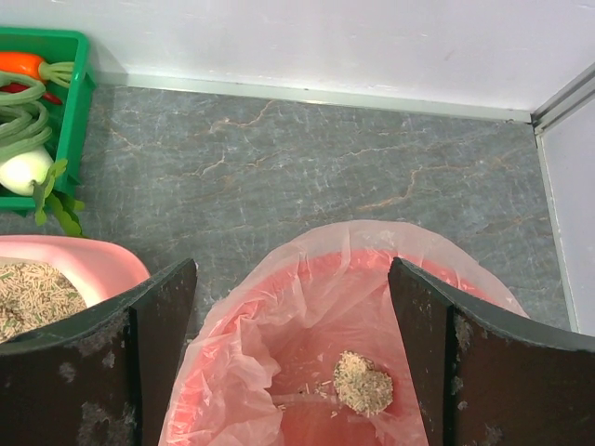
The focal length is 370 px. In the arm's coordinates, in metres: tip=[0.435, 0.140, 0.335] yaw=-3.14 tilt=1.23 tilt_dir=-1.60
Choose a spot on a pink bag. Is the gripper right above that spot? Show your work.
Pink bag: pixel (314, 301)
Where the gripper would land: (279, 300)
Error right in the image ≈ 0.028 m
Error up in the image ≈ 0.003 m
Image right, in the arm's axes = (cos(yaw), sin(yaw)) = (cos(-3.14), sin(-3.14)) = (-1.000, -0.002)
Image up, in the arm's axes = (-sin(yaw), cos(yaw)) = (0.002, -1.000)
Move = error right × image right + error up × image up = 0.028 × (-1.000, -0.002) + 0.003 × (0.002, -1.000) = (-0.028, -0.003) m
New position = tip + move = (0.435, 0.140) + (-0.028, -0.003) = (0.407, 0.137) m
Length of the move = √((-0.028)² + (-0.003)²) = 0.028 m
Lined up (within 0.02 m)? 0.028 ≥ 0.02, so no
